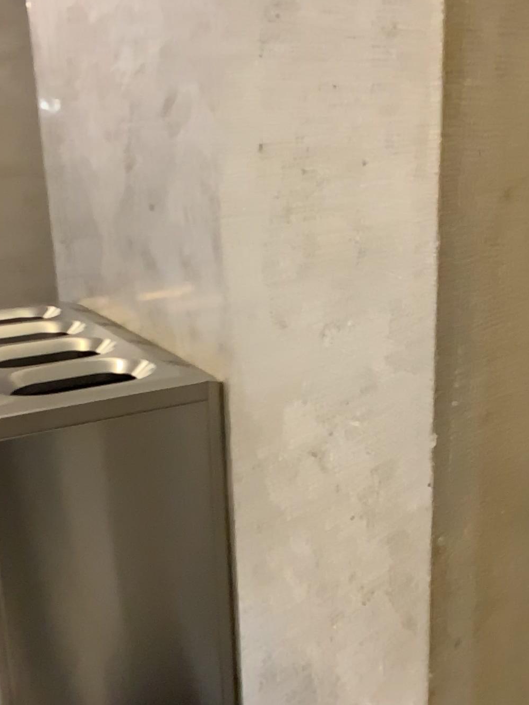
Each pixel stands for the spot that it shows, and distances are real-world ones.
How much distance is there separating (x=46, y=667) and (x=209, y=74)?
129cm

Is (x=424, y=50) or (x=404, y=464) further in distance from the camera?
(x=404, y=464)

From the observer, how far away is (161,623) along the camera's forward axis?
195 centimetres

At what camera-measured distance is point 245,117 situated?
4.04ft

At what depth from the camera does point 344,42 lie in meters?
1.00

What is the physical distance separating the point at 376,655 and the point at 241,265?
60 cm

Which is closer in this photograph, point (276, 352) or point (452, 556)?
point (452, 556)

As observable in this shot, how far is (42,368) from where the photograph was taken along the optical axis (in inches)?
78.6

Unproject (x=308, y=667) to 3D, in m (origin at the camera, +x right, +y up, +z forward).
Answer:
(0.07, -0.50, 1.33)

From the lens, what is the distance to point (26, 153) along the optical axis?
461 centimetres

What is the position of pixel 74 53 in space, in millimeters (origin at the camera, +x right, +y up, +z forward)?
(-557, 873, 2474)

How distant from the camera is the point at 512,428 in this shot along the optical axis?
1030 millimetres

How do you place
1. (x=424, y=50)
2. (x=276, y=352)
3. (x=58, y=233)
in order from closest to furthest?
(x=424, y=50) → (x=276, y=352) → (x=58, y=233)

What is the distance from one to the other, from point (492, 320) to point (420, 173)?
0.64ft

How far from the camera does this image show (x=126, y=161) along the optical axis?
2.22 m

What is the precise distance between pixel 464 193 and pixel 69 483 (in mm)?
1149

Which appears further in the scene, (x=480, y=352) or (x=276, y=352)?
(x=276, y=352)

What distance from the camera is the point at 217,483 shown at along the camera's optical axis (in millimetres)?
1957

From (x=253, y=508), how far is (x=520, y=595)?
478 mm

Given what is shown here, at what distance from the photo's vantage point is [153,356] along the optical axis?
7.42ft

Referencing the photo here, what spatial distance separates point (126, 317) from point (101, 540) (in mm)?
767

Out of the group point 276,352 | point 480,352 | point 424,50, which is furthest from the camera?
point 276,352

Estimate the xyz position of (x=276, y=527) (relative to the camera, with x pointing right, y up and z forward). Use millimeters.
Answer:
(20, -282, 1349)
